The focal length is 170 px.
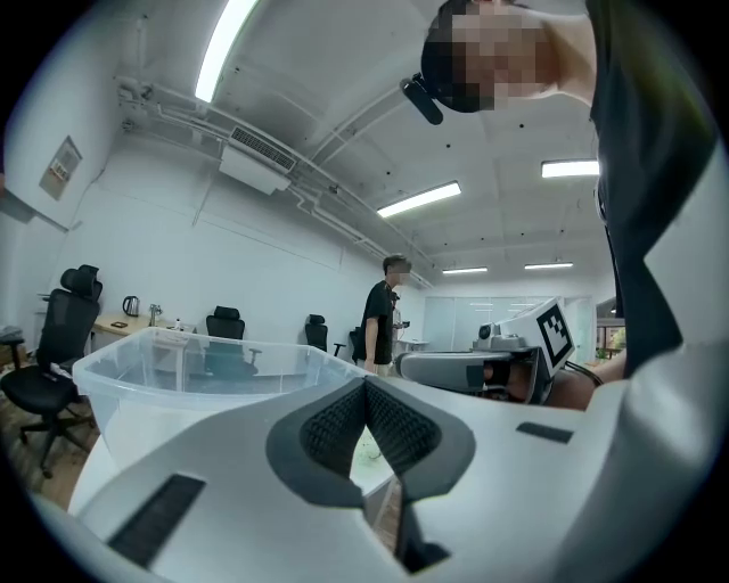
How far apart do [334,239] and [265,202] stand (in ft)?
4.917

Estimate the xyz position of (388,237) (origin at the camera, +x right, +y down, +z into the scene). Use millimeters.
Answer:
(641, -1471, 4452)

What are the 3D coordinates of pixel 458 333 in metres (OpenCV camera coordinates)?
(2.946, 1.290, 4.964)

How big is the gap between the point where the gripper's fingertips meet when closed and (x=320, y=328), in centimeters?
303.9

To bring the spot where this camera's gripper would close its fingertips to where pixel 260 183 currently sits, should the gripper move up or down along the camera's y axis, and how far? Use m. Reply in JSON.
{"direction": "up", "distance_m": 1.610}

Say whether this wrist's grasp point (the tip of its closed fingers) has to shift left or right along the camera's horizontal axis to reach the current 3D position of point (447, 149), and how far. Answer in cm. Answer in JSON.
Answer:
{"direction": "right", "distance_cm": 119.8}

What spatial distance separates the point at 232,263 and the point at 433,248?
5.239 metres

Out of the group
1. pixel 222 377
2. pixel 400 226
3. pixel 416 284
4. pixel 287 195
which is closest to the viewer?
pixel 222 377

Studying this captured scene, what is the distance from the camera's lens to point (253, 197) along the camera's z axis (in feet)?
7.355

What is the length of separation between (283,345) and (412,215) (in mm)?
3972

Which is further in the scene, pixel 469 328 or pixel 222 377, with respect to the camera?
pixel 469 328

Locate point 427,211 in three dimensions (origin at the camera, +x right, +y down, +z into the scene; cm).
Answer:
(139.7, -181.2, 350.4)

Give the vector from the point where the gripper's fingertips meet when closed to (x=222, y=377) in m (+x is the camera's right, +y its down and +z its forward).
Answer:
(-0.535, 0.263, 0.382)

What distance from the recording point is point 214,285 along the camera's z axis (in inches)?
74.38

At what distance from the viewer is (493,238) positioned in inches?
156.32

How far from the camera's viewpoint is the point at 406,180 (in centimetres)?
272.6

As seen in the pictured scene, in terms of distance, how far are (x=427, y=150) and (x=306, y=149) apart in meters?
1.767

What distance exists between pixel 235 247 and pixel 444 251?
5248mm

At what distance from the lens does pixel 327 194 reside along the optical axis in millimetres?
2643

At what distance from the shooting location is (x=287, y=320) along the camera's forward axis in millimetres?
2685

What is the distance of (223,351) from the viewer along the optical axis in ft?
1.630

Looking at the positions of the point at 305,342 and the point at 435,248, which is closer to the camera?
the point at 305,342

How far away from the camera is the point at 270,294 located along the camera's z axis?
2.492 m

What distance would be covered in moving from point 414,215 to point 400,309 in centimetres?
268.1

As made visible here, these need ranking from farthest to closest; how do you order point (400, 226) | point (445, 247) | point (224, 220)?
point (445, 247) → point (400, 226) → point (224, 220)

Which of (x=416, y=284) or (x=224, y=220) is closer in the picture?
(x=224, y=220)

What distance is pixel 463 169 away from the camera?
2.227m
